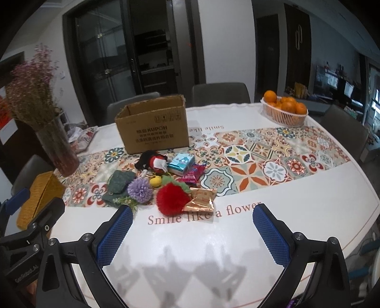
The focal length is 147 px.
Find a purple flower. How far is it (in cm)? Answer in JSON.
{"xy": [140, 190], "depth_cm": 32.4}
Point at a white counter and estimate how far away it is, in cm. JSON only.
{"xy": [297, 189], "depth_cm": 32.6}
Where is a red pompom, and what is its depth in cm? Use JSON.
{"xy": [172, 198], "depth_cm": 30.1}
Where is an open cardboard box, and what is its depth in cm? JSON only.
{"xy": [154, 128], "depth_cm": 44.3}
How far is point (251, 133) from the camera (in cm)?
53.9
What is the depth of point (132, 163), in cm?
47.5
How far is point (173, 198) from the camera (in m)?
0.302
